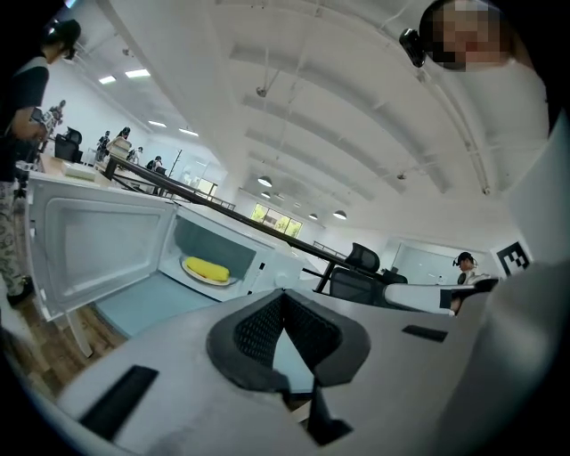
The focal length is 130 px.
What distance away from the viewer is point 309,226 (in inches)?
237.53

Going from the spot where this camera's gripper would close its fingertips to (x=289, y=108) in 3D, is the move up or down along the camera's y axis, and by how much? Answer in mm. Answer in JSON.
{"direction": "up", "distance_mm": 2972}

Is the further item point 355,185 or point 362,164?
point 355,185

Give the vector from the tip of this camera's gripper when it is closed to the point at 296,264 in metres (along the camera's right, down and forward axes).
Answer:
(0.025, 0.052, 0.267)

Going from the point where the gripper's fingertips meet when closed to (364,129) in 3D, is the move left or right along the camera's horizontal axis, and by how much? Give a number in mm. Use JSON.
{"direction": "right", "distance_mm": 1730}

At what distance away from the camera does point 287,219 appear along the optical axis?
19.207 feet

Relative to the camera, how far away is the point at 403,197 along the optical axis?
3.532 m

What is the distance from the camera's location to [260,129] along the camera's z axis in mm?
3775

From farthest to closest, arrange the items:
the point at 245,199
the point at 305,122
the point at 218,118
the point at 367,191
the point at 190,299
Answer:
1. the point at 245,199
2. the point at 367,191
3. the point at 305,122
4. the point at 218,118
5. the point at 190,299

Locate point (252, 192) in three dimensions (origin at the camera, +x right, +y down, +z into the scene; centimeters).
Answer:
(-139.0, -149.0, 562.4)

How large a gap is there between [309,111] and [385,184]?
3.128 metres

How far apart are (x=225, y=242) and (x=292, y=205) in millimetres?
5361

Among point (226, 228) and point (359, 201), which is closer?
point (226, 228)

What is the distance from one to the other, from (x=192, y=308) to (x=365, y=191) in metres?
5.512

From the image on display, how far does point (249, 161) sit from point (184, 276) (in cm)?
595.0

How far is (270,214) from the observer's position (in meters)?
5.721

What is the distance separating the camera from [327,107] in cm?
222.2

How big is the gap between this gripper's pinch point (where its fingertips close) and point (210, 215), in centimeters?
39.7

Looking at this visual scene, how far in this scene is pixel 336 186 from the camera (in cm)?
499.8

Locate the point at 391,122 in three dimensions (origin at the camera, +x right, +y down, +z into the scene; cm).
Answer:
(200.9, -197.8, 173.9)

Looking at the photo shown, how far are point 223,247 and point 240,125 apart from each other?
4.657 meters

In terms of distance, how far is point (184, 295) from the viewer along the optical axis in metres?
0.337

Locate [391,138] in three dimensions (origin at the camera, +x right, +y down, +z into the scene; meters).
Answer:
(2.236, -1.865, 2.069)

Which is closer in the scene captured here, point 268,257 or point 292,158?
point 268,257

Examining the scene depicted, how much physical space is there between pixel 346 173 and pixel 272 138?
2793 mm

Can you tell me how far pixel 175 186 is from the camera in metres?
1.005

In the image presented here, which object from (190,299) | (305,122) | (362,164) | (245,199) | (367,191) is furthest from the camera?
(245,199)
